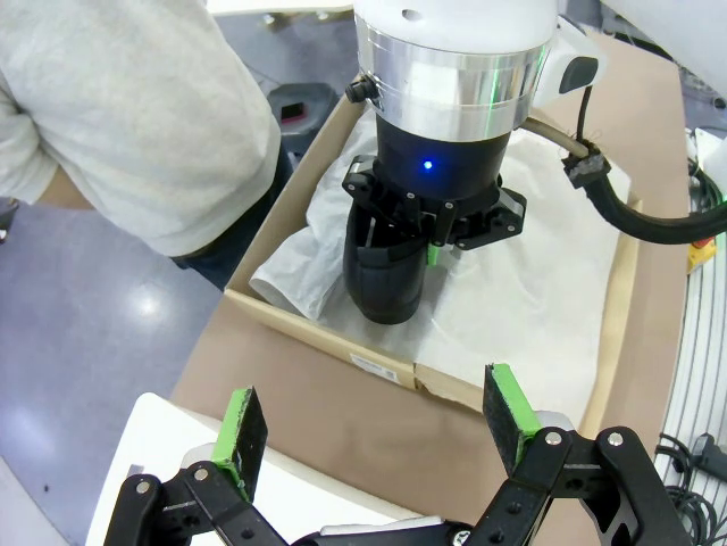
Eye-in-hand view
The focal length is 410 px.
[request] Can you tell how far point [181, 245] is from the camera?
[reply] Its depth is about 26.5 inches.
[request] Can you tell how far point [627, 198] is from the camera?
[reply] Its depth is about 18.1 inches.
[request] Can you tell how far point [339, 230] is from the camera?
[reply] Its depth is about 17.4 inches.
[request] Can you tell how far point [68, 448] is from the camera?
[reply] Its depth is about 58.9 inches.
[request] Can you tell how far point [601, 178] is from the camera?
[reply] Its depth is about 7.9 inches.
